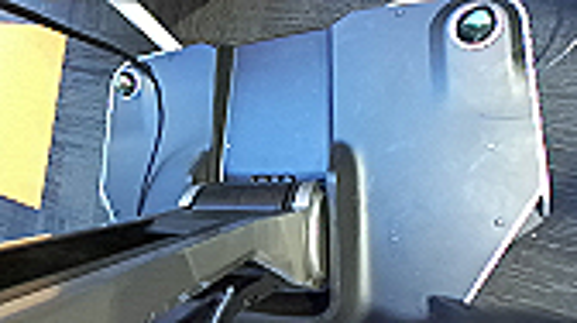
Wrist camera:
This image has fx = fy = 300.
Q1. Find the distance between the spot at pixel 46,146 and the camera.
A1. about 101.1 cm

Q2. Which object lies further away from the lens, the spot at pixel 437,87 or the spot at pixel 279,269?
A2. the spot at pixel 437,87

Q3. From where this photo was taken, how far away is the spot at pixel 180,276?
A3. about 16.4 cm

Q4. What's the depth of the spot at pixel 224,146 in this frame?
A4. about 49.3 cm

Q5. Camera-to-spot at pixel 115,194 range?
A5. about 53.4 cm

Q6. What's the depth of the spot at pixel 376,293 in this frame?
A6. about 36.2 cm

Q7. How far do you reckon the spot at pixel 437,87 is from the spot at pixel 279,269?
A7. about 28.9 cm

